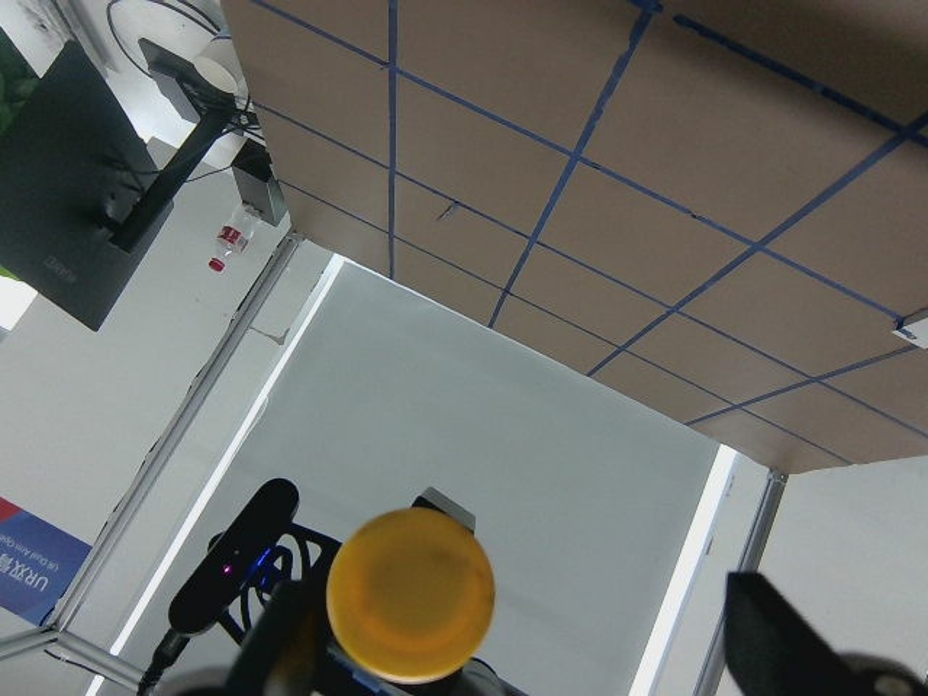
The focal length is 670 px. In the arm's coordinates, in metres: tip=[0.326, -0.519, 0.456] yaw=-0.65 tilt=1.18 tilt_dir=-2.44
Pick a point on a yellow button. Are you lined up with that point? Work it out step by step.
Yellow button: pixel (411, 590)
Going straight down, the gripper lands at: (517, 595)
Gap right in the image ≈ -0.023 m
Gap up in the image ≈ 0.004 m
Image right, in the arm's axes = (cos(yaw), sin(yaw)) = (cos(-0.65), sin(-0.65)) = (0.796, -0.605)
Image up, in the arm's axes = (-sin(yaw), cos(yaw)) = (0.605, 0.796)
Move = gap right × image right + gap up × image up = -0.023 × (0.796, -0.605) + 0.004 × (0.605, 0.796) = (-0.016, 0.017) m
Target = tip + move = (0.326, -0.519) + (-0.016, 0.017) = (0.310, -0.502) m
Length of the move = √((-0.016)² + 0.017²) = 0.023 m
Lined up (within 0.02 m)? 0.023 ≥ 0.02, so no
